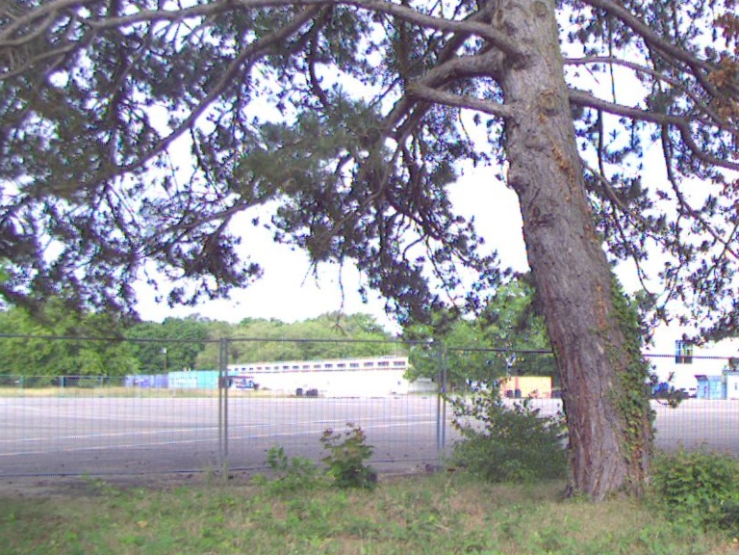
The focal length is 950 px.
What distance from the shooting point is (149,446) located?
63.0 ft

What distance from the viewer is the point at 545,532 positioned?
6.51m

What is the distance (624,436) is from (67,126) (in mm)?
6840

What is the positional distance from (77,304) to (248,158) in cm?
431

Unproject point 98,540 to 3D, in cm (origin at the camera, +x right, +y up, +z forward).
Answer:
(-203, -191, 731)

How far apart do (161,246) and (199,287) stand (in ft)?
3.16

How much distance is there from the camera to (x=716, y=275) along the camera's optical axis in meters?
13.8

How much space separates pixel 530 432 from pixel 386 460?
3.55 meters

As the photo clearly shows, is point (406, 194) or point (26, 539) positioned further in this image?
point (406, 194)

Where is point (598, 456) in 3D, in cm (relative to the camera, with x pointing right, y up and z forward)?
(214, -160, 860)

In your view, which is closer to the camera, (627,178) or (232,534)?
(232,534)

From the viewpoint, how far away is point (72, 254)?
44.3 ft

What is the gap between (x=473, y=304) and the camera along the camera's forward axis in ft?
54.2

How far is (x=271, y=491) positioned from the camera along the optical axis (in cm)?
926

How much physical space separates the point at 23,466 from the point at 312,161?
27.5 feet

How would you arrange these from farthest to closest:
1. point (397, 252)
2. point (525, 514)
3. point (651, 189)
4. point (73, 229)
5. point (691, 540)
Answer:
point (397, 252)
point (73, 229)
point (651, 189)
point (525, 514)
point (691, 540)

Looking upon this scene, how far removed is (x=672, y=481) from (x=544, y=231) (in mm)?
2719

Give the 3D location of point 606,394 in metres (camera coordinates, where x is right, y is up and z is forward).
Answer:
(2.21, -1.04, 8.60)

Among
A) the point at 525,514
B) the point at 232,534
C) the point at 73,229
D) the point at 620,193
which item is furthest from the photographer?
the point at 73,229

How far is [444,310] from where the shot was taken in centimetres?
1803

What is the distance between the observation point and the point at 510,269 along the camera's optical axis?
16.0 m

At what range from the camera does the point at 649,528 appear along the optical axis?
6403mm

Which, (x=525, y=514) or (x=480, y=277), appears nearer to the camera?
(x=525, y=514)
